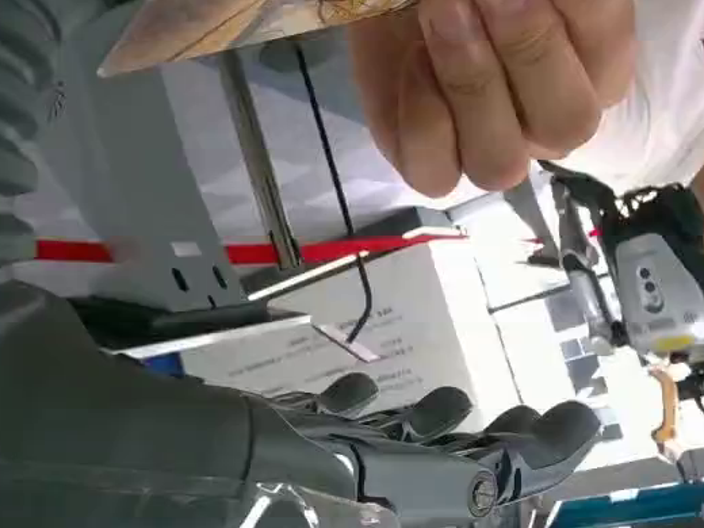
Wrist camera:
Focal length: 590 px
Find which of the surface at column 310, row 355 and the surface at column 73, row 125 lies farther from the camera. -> the surface at column 310, row 355
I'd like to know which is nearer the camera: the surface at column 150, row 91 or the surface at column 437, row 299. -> the surface at column 150, row 91
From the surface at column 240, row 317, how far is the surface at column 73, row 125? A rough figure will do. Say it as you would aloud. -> forty-six centimetres
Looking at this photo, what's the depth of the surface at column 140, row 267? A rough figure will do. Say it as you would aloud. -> one hundred eight centimetres
